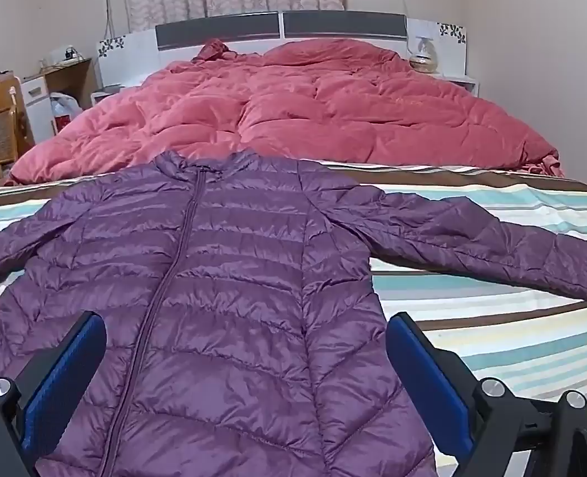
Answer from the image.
Prompt: What distance is the red quilt at (x=302, y=111) from the camera at, in inches? No need to be exact. Return JSON.
Response: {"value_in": 35}

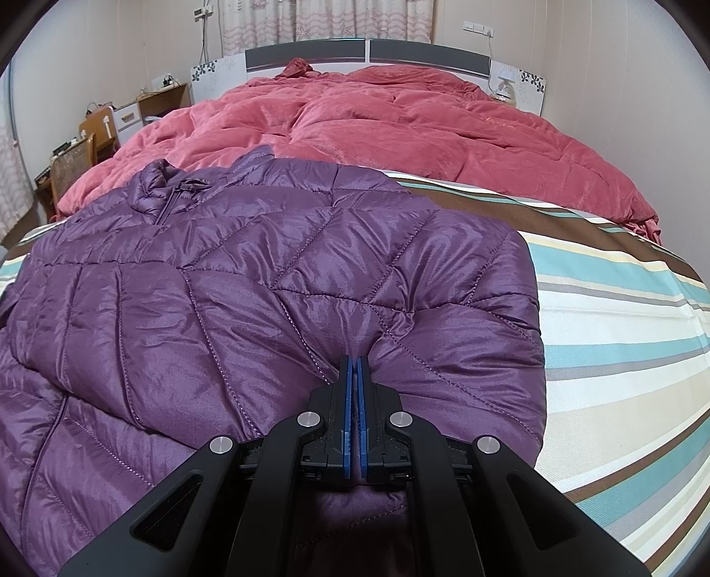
Prompt: What distance is the purple quilted puffer jacket at (x=246, y=284) from the camera at, in inches? No need to be exact. Return JSON.
Response: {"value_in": 5}

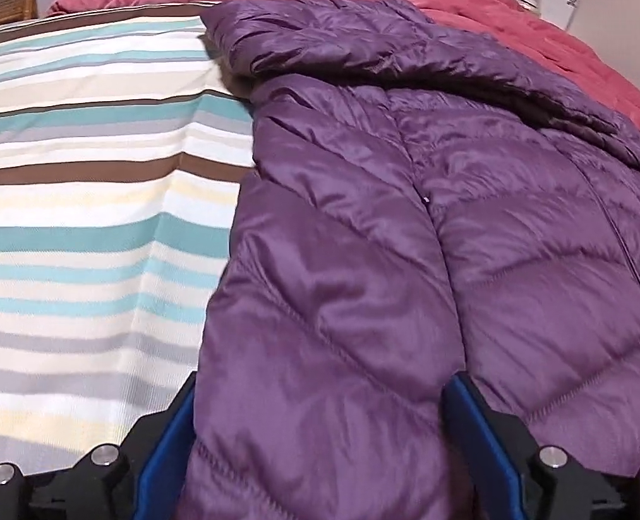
Prompt: What distance is the spot at (x=351, y=213) from the camera at, in inches? No need to be exact. Return JSON.
Response: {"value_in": 6}

